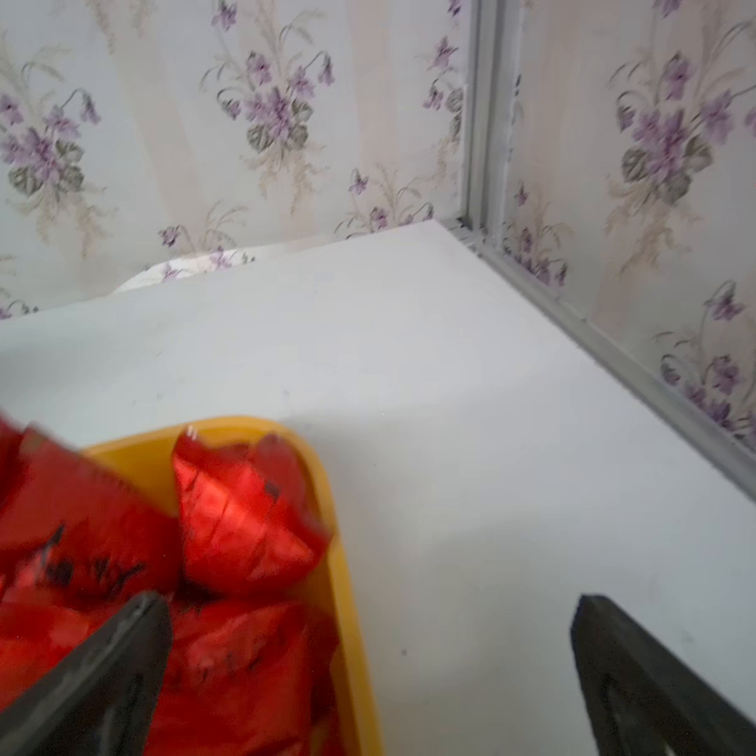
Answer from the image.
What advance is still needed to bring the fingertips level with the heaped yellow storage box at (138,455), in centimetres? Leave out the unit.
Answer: 7.0
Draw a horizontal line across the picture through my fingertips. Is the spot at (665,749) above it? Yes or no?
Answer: no
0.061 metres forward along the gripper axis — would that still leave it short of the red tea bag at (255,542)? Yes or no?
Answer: no
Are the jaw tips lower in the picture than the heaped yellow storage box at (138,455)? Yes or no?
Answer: yes
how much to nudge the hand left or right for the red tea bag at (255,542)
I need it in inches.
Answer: 1.3 left
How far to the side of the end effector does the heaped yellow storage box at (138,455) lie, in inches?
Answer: 3.4 left
